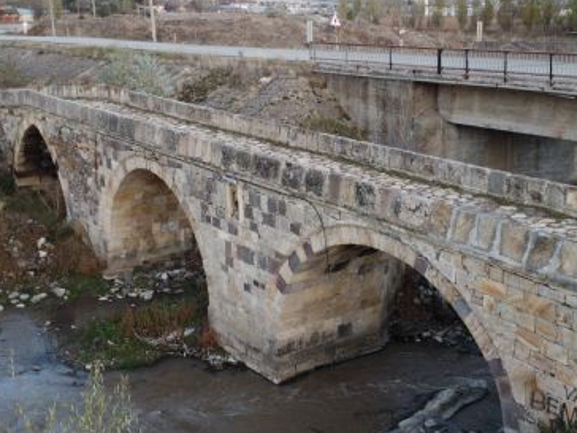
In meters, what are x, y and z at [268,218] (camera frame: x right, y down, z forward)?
(-0.28, 0.03, 11.53)

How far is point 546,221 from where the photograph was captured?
847 centimetres

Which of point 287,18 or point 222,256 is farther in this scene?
point 287,18

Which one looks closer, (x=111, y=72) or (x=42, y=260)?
(x=42, y=260)

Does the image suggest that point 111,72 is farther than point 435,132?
Yes

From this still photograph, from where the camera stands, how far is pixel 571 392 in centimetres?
746

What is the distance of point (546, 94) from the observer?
16.1m

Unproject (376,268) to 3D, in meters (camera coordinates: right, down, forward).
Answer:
(1.38, 0.82, 12.20)

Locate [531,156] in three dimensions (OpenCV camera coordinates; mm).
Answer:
(6204, -1544, 19631)

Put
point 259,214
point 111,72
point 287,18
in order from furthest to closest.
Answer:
1. point 287,18
2. point 111,72
3. point 259,214

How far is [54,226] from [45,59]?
1565cm

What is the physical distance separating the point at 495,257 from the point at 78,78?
22627 mm

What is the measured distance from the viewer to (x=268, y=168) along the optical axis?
11.3 metres

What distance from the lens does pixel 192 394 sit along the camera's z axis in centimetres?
1223

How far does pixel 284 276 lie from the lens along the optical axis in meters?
11.5

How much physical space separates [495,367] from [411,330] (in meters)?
5.27

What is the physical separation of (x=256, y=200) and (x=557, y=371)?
5.52 metres

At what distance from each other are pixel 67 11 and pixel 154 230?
57.3 m

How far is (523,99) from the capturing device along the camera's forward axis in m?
16.7

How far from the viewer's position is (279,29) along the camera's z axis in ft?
145

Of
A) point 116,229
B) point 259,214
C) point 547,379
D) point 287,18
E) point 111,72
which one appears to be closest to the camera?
point 547,379

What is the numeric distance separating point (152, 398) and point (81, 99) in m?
9.78

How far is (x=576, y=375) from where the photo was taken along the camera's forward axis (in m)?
7.37
